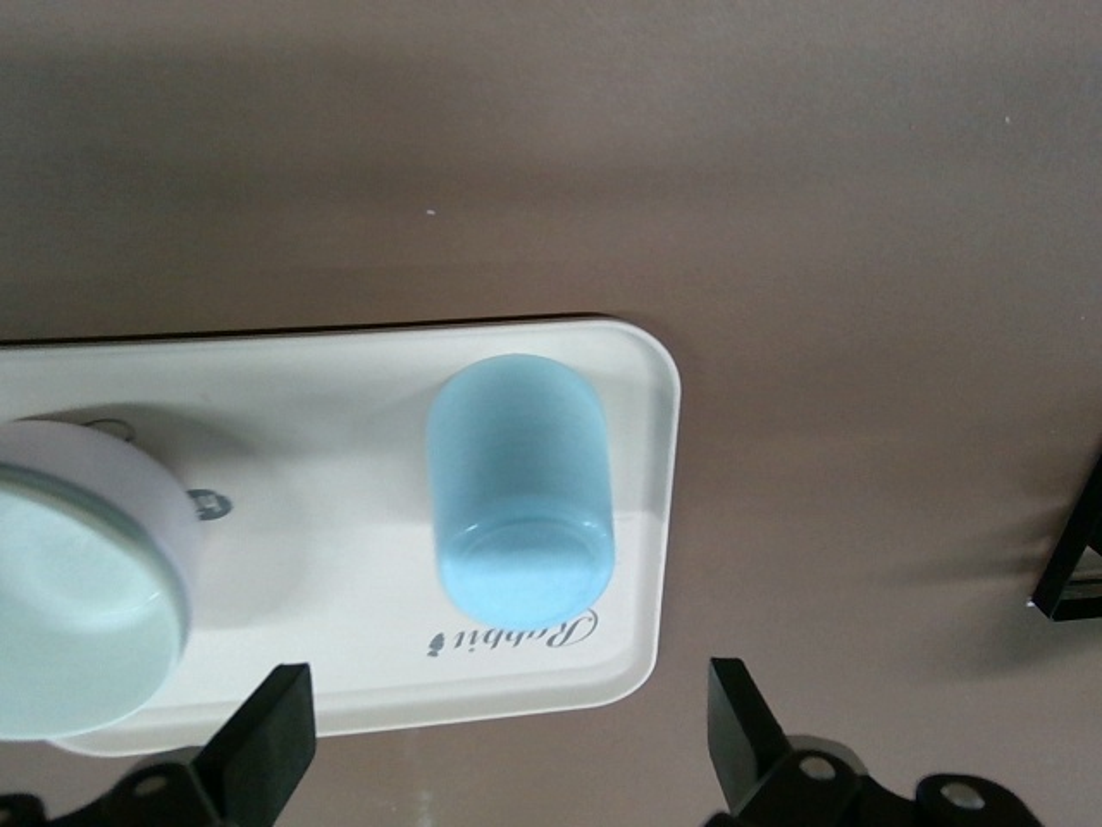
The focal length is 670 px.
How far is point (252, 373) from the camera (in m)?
0.254
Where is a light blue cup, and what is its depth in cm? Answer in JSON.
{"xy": [519, 438], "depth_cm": 22.0}
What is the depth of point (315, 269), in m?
0.239
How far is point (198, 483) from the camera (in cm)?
27.5
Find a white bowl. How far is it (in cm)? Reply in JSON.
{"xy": [97, 524], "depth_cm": 21.3}
